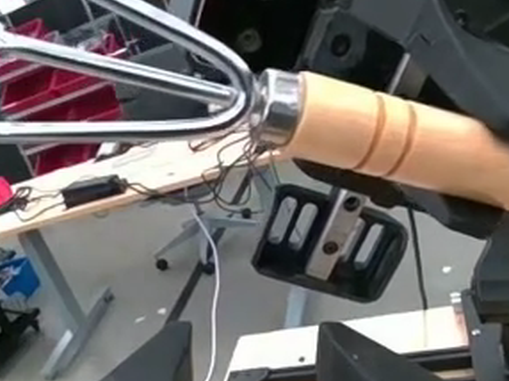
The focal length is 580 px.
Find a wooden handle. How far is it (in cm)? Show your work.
Location: (369, 132)
Edges: (470, 198), (487, 129)
Size in the image = √((487 − 470)² + (198 − 129)²) = 71 px
Physical size ≈ 1.5 cm
Depth = focal length × physical size / size in the image = 580 × 1.5 / 71 = 12.3 cm
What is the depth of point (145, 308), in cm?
305.6
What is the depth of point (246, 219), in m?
3.393
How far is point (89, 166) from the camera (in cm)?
268.9
